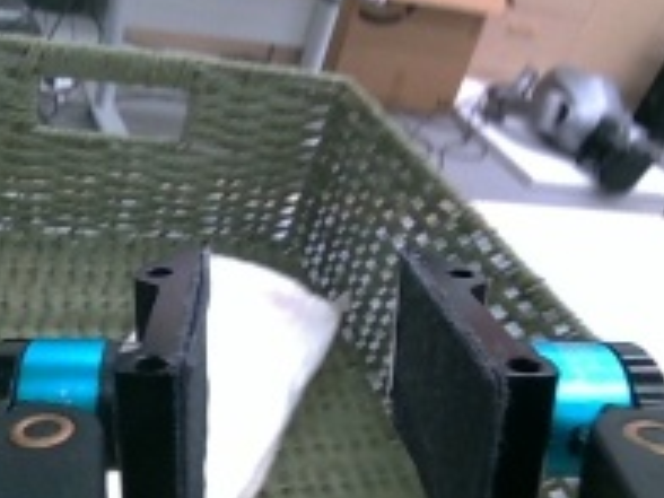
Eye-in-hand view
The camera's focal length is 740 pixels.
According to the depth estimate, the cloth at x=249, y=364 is 0.32 metres from the camera.
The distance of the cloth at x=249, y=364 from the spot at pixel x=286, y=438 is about 0.04 metres.
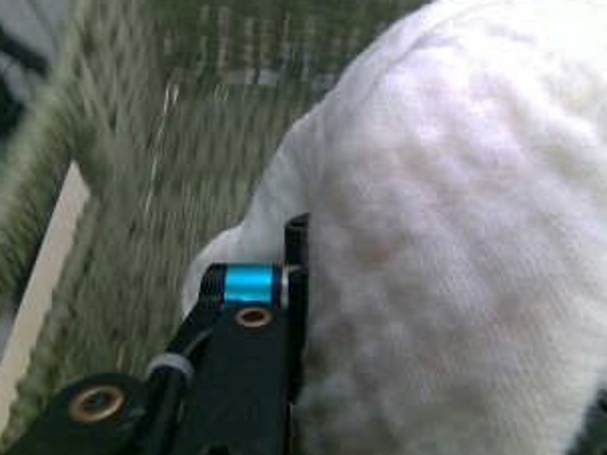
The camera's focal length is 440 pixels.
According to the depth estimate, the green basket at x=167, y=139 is 0.25 metres from the camera.
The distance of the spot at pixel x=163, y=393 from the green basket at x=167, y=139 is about 0.21 metres.
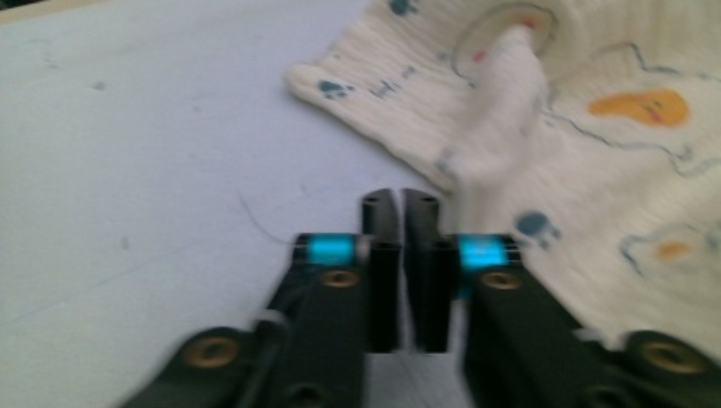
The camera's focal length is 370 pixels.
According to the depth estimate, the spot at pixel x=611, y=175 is 0.14 metres from the camera.
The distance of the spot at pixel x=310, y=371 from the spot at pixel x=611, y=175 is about 0.14 metres.
